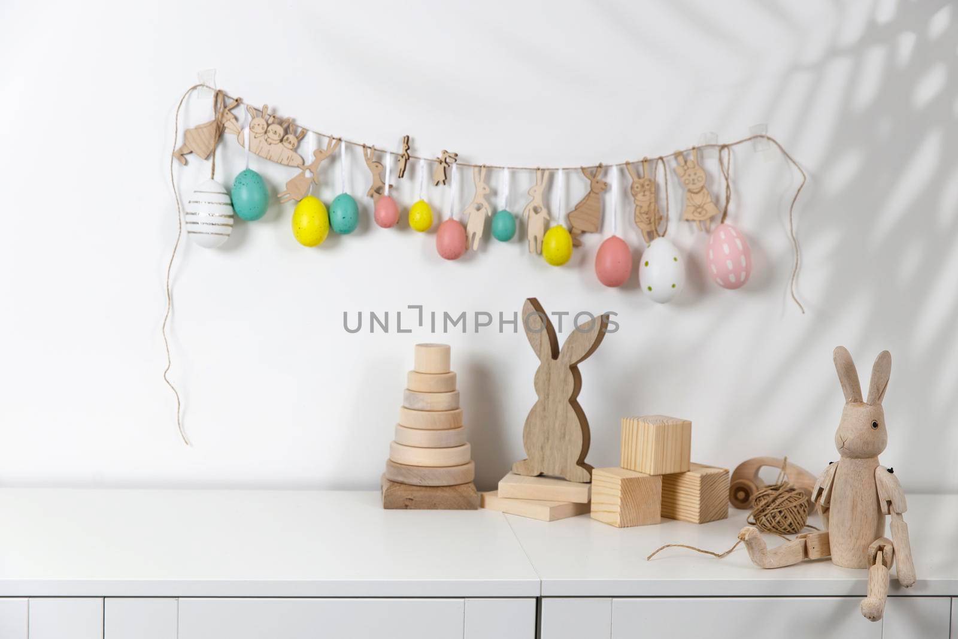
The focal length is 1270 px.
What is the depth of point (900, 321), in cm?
127.6
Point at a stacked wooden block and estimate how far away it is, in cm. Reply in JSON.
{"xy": [430, 442], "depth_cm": 115.9}
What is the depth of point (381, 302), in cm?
123.4
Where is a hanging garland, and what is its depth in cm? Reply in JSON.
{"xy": [449, 233], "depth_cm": 120.2}
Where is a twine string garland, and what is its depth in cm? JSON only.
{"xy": [659, 159], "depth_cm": 124.2}
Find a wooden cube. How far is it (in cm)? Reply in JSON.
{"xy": [625, 497], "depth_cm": 112.3}
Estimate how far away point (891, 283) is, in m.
1.273
